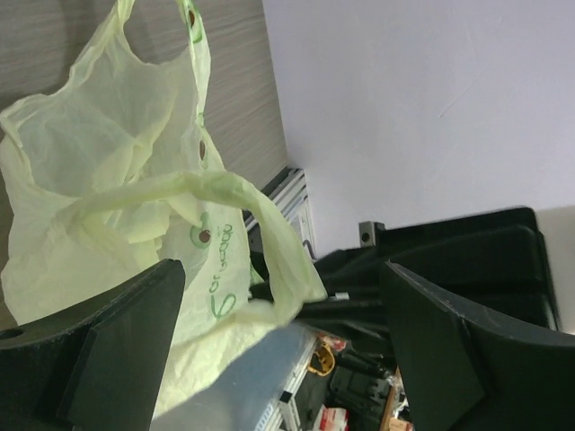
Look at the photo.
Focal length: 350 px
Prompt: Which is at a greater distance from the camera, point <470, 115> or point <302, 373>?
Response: point <302, 373>

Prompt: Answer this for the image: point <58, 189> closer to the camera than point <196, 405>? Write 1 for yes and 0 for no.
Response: 1

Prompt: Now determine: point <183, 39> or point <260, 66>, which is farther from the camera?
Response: point <260, 66>

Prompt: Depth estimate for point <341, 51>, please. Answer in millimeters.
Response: approximately 666 millimeters

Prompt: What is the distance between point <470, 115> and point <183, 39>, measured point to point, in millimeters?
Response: approximately 493 millimeters

